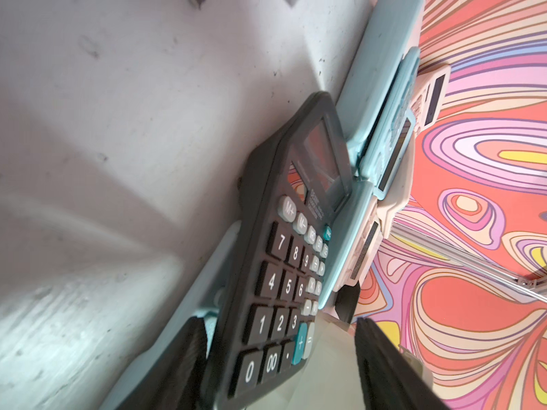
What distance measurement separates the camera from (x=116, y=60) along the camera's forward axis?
2.76 inches

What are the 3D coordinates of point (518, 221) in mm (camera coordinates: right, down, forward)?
(596, 38, 505)

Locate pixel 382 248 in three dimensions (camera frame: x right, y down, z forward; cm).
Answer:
(41.9, 15.7, 84.5)

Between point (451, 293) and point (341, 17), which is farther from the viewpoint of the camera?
point (451, 293)

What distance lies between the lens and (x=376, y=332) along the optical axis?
7.8 centimetres

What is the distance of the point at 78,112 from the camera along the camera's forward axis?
6.8 centimetres

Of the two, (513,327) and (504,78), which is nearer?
(504,78)

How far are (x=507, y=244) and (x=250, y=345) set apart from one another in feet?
2.710

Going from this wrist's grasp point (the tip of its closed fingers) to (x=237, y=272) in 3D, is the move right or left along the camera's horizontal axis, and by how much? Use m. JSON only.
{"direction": "left", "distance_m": 0.023}

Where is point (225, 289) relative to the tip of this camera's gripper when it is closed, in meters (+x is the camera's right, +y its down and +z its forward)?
(-0.028, -0.016, 0.002)

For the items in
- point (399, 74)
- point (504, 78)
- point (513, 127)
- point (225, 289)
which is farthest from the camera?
point (513, 127)

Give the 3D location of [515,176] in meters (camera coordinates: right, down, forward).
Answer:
(0.493, -0.055, 0.423)

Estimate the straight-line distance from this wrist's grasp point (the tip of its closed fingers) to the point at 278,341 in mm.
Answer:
31

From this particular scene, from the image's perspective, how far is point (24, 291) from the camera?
0.246 ft

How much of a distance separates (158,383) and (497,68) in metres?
0.498

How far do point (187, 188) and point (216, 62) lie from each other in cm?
4.9

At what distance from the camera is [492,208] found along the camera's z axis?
520 millimetres

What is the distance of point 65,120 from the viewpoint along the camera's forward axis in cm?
6.7

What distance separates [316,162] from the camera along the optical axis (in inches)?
5.31

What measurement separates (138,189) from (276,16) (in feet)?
0.304

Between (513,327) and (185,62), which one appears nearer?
(185,62)

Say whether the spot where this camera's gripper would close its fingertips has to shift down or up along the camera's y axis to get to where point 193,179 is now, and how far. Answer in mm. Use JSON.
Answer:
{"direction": "up", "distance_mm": 60}

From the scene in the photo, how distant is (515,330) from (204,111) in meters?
0.973

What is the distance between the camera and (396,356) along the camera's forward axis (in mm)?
68

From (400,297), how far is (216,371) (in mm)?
844

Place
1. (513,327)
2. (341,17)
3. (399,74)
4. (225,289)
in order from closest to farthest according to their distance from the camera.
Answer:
(225,289) < (341,17) < (399,74) < (513,327)

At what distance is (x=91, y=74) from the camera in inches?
2.65
